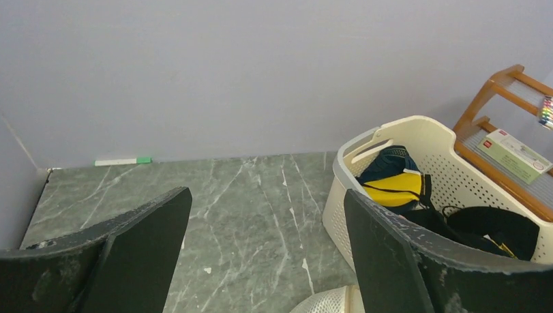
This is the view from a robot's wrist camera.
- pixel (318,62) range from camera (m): 0.585
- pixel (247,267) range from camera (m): 0.538
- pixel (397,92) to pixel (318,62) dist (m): 0.218
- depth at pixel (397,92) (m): 0.673
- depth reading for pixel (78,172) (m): 0.641
